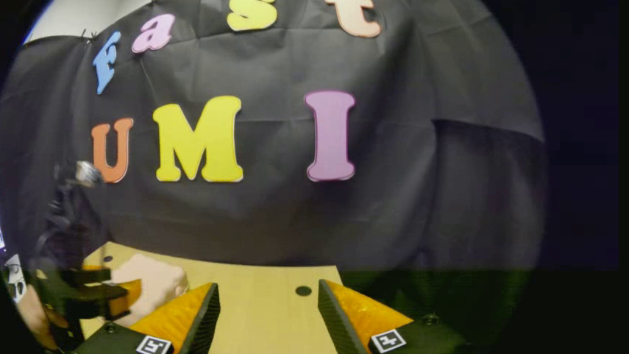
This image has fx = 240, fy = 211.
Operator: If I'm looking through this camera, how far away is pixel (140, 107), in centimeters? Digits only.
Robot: 70.0
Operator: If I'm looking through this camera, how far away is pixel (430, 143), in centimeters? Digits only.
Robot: 87.1
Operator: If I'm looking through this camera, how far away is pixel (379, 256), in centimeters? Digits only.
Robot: 91.6
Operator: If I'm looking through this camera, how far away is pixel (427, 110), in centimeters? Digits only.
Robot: 85.3
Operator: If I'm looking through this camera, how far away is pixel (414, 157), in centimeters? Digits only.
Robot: 87.0
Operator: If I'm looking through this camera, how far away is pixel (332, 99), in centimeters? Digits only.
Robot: 76.1
